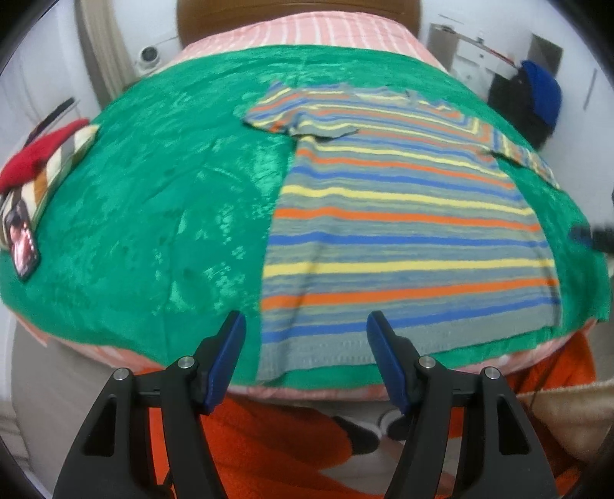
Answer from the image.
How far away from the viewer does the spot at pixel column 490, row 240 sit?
196 millimetres
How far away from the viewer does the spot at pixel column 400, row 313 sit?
169 millimetres
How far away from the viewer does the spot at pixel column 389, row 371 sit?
78 millimetres
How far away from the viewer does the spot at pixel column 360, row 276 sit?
184 millimetres
